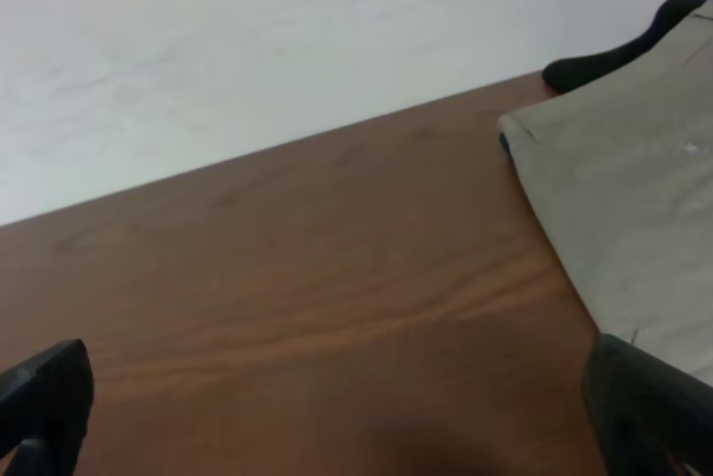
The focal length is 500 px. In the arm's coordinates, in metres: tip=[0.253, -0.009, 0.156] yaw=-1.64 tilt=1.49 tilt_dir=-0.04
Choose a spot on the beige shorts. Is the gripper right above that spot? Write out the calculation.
Beige shorts: pixel (709, 198)
Where the gripper would land: below the picture
Offset right in the picture ≈ 0.186 m
Offset up in the picture ≈ 0.183 m
Picture right, in the arm's axes = (cos(yaw), sin(yaw)) = (cos(-1.64), sin(-1.64)) = (-0.069, -0.998)
Picture up, in the arm's axes = (-sin(yaw), cos(yaw)) = (0.998, -0.069)
Move = offset right * picture right + offset up * picture up = 0.186 * (-0.069, -0.998) + 0.183 * (0.998, -0.069) = (0.170, -0.198) m
Target = tip + move = (0.253, -0.009) + (0.170, -0.198) = (0.423, -0.207) m
Distance to move = sqrt(0.170^2 + (-0.198)^2) = 0.261 m
Lined up (within 0.02 m)? 0.261 >= 0.02, so no
